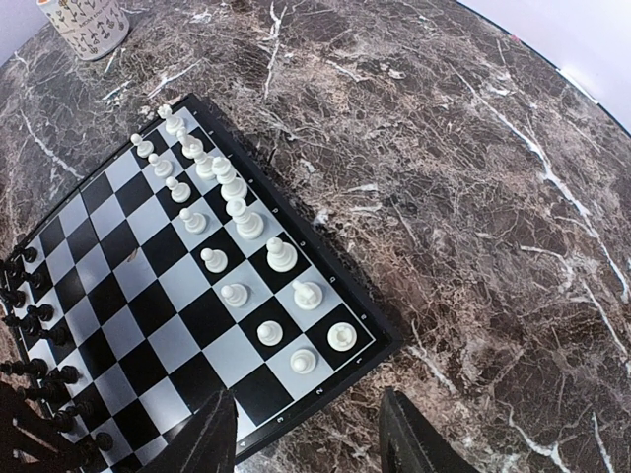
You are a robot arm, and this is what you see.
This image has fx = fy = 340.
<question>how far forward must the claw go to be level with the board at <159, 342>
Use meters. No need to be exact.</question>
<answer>Around 0.10 meters forward.</answer>
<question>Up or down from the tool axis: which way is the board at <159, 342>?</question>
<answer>Go down.</answer>
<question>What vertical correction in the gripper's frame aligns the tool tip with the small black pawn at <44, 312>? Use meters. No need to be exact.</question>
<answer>You'd move 0.07 meters down.</answer>
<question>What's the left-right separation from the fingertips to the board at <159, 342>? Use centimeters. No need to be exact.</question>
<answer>That's 11 centimeters to the left.</answer>
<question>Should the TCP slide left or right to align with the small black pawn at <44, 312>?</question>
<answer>Left, as far as I can tell.</answer>
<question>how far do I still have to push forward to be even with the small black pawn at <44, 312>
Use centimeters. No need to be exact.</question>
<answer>11 centimeters in the pointing direction.</answer>
